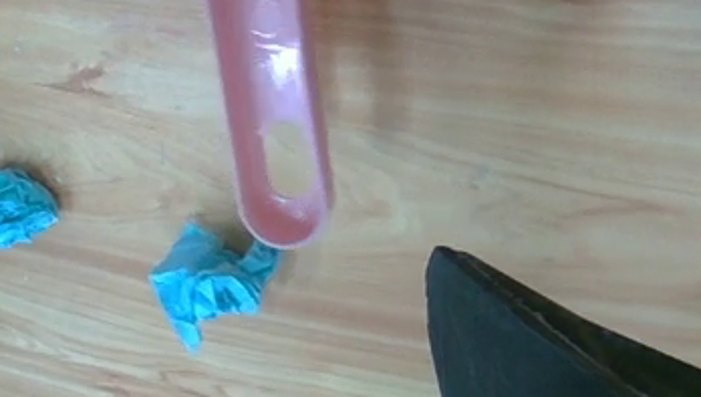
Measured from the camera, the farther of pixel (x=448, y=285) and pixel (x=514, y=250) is pixel (x=514, y=250).
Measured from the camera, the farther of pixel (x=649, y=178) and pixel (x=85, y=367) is pixel (x=85, y=367).
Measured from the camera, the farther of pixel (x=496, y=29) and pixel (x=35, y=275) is pixel (x=35, y=275).
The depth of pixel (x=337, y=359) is 332 millimeters.
